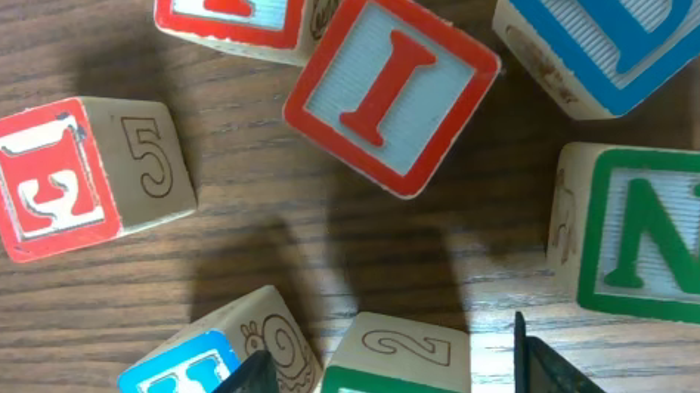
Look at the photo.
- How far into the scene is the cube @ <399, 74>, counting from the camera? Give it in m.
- 0.084 metres
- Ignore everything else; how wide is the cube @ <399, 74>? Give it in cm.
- 2.9 centimetres
